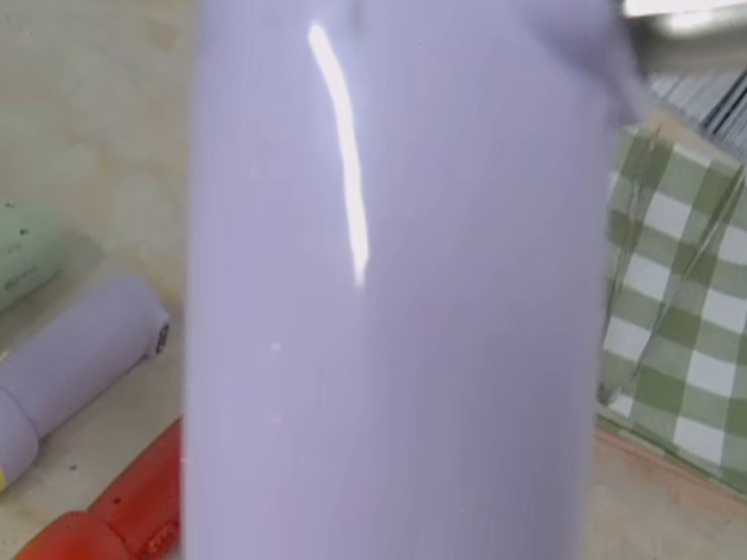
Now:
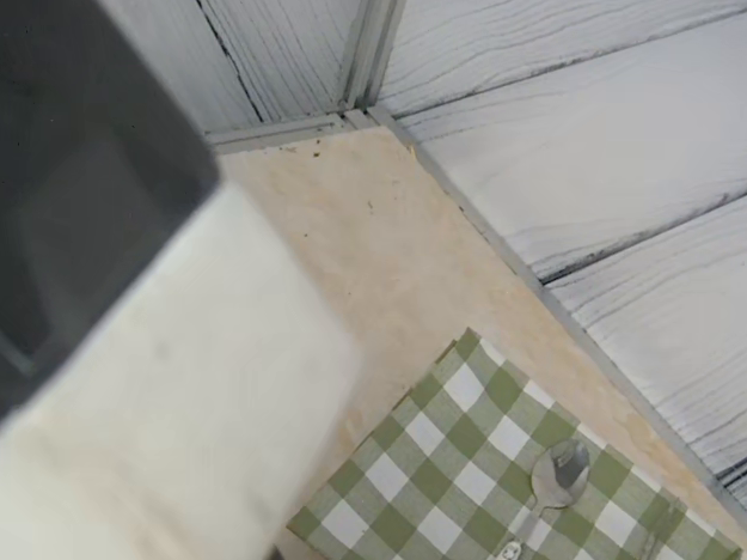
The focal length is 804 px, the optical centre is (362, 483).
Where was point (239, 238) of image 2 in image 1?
moved
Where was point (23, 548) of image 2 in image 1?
moved
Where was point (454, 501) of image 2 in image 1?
hidden
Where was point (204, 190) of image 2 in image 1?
moved
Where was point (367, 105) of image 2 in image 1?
out of view
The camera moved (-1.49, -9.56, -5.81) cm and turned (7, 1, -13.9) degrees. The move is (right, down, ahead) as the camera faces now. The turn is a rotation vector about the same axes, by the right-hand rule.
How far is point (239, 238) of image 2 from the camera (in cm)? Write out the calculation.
Match in image 1: it moved, so can't triangulate
Depth: about 6.5 cm
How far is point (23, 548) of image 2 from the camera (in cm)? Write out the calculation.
Match in image 1: it moved, so can't triangulate
Depth: about 6.1 cm
